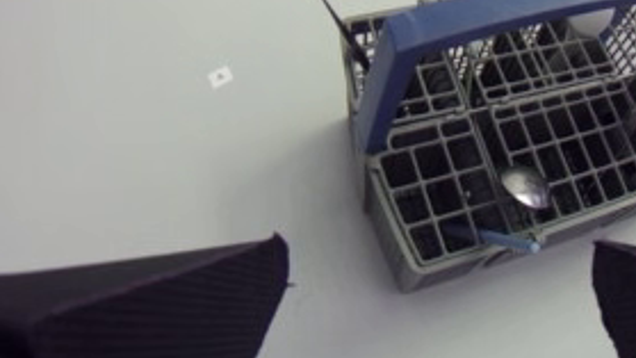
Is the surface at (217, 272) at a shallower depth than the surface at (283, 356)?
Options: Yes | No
Yes
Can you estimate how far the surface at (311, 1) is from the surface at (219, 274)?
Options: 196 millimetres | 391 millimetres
391 millimetres
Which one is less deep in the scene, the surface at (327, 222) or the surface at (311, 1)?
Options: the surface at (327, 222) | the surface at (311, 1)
the surface at (327, 222)
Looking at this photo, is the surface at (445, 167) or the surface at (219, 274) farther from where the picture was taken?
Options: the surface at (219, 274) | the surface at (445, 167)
the surface at (445, 167)
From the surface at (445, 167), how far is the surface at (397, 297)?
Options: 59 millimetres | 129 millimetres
129 millimetres
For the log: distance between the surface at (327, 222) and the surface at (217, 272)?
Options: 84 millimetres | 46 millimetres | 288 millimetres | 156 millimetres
288 millimetres
